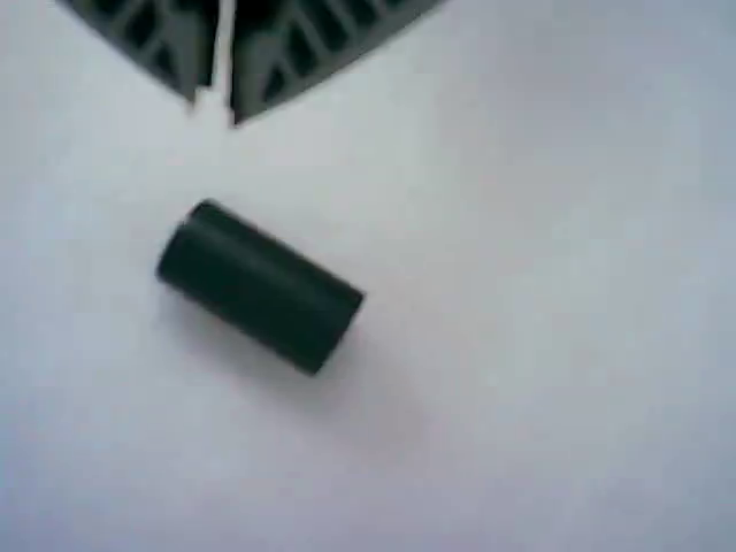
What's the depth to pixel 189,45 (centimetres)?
7.3 cm, roughly.
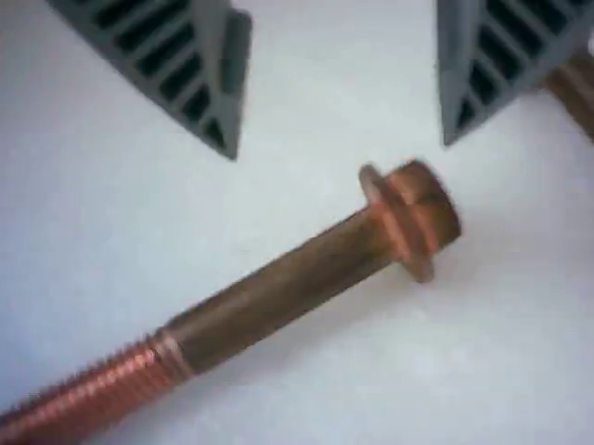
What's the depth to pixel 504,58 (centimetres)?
6.7 cm, roughly.
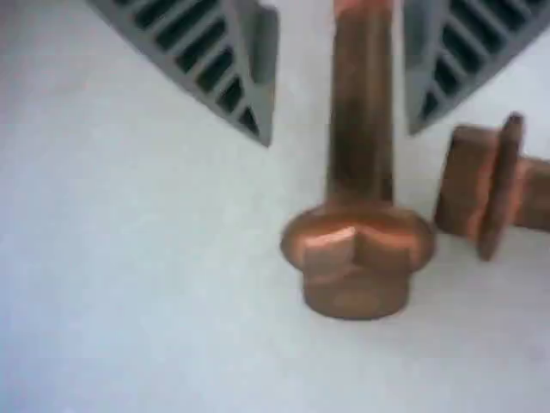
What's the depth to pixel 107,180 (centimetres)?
12.9 cm, roughly.
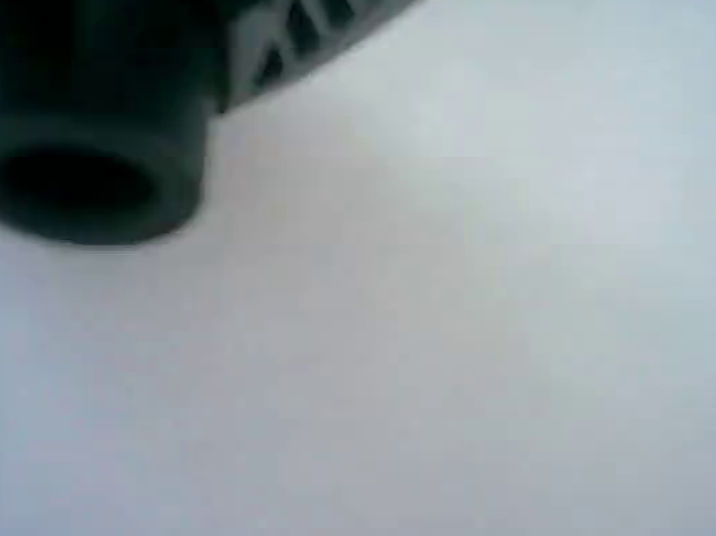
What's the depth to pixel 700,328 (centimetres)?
15.8 cm, roughly.
